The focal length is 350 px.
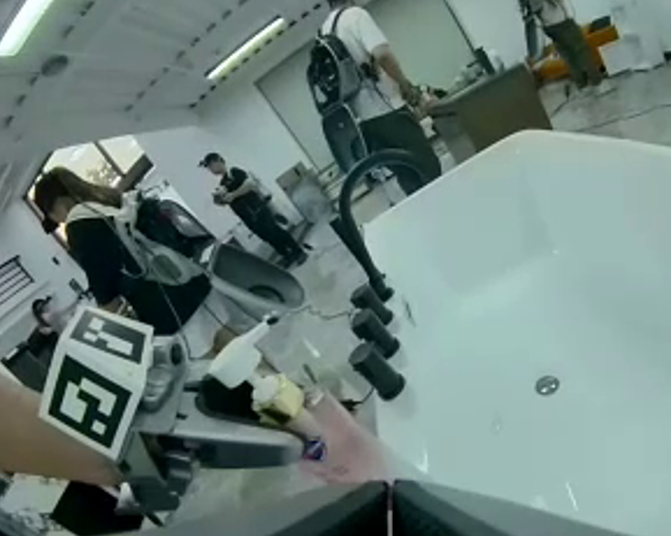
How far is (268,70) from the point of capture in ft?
15.296

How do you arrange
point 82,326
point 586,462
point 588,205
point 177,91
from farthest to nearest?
point 177,91
point 588,205
point 586,462
point 82,326

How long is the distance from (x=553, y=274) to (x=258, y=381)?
1178 mm

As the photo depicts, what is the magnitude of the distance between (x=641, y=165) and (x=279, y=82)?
16.155ft

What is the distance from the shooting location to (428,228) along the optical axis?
1284 mm

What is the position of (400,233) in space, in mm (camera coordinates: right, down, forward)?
(240, -133, 1301)

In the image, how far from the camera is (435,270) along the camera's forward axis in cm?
130.6

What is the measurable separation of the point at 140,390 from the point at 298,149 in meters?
5.014

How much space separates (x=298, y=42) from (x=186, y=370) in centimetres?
530.3

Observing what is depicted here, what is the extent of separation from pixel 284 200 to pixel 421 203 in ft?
13.256

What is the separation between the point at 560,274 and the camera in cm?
107.2

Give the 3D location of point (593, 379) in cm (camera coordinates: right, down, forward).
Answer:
(65.1, 27.4, 71.1)

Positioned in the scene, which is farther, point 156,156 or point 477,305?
point 156,156

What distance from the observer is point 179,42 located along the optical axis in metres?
3.561

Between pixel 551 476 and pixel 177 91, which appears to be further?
pixel 177 91

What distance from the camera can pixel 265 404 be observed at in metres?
0.255

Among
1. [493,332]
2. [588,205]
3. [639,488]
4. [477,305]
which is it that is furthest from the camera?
[477,305]

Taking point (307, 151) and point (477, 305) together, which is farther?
point (307, 151)

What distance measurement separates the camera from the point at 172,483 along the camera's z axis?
241 millimetres

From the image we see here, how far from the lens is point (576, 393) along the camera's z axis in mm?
715

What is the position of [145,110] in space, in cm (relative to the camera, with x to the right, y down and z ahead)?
(-250.3, -207.0, 432.4)

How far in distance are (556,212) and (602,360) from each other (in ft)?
1.843

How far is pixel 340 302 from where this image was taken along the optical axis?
2493mm
